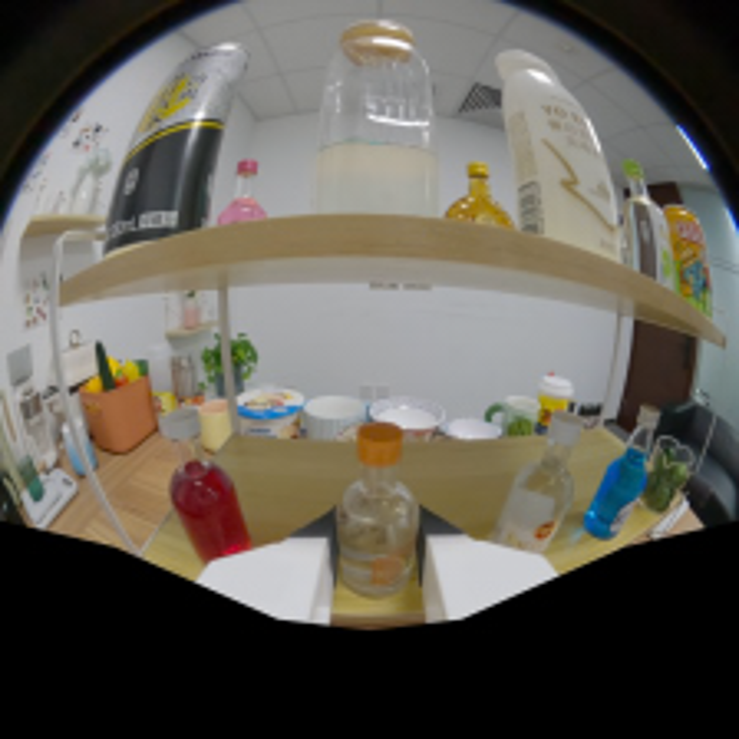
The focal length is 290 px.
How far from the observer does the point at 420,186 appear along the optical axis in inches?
3.33

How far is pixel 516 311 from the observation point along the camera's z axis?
188.8 centimetres

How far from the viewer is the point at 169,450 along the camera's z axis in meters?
0.503

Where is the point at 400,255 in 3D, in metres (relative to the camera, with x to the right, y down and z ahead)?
(0.008, -0.029, 0.068)

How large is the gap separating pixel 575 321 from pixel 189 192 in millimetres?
2563

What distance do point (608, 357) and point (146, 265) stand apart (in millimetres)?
3009

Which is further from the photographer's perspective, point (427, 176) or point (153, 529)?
point (153, 529)

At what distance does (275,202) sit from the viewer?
5.506 ft

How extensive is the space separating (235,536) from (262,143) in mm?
2418

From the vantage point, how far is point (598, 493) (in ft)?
0.464

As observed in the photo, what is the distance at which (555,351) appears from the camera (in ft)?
6.456

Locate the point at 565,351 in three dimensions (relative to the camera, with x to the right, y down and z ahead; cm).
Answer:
(161.1, -16.6, 197.0)

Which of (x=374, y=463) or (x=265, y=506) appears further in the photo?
(x=265, y=506)

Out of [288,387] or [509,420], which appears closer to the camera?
[509,420]

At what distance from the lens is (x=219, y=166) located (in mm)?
1230

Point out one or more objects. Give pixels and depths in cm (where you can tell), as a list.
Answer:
- tall dark carton (173, 140)
- clear bottle (539, 496)
- yellow bottle (480, 199): 17.7 cm
- orange cap (377, 443): 10.2 cm
- tall white carton (552, 140)
- wooden lid (377, 44)

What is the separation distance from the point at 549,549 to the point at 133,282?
0.264m

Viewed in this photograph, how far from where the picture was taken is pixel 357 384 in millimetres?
2027
